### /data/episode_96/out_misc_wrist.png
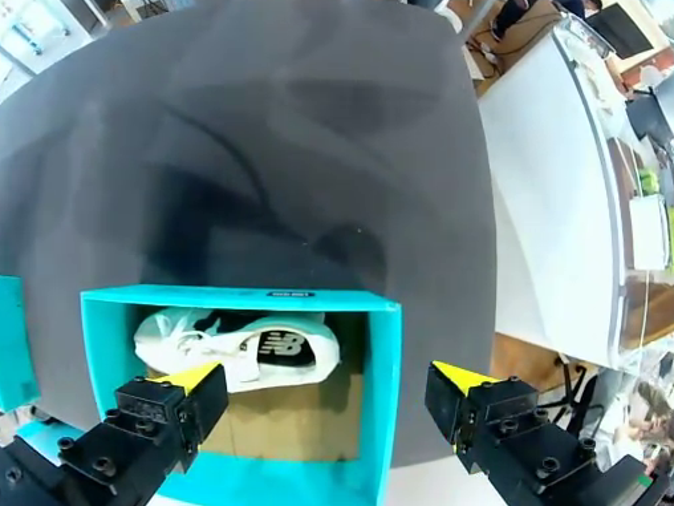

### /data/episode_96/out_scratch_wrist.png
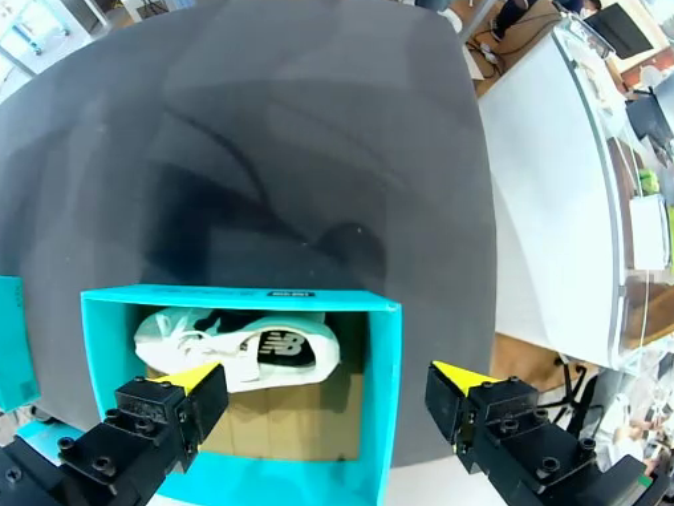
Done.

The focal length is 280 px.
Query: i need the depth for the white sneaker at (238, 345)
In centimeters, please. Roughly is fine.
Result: 28 cm.
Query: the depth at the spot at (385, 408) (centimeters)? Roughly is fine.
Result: 28 cm.
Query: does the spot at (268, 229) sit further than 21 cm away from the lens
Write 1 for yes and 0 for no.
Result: 1
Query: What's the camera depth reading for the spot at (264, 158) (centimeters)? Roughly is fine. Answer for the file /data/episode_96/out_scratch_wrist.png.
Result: 40 cm.
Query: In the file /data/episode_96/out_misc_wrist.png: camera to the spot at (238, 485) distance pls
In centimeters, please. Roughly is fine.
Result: 29 cm.
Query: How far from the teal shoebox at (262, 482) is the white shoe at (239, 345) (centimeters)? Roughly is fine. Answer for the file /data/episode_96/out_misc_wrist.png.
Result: 24 cm.
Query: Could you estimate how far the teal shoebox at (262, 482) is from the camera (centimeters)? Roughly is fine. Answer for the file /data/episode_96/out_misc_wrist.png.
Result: 31 cm.
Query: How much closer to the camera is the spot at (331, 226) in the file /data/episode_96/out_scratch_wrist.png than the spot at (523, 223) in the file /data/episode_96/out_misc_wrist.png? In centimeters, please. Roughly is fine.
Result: 49 cm.
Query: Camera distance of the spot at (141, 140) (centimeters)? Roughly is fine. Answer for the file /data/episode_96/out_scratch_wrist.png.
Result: 38 cm.
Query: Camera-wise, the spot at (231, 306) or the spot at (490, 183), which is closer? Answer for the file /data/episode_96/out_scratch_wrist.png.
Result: The spot at (231, 306).
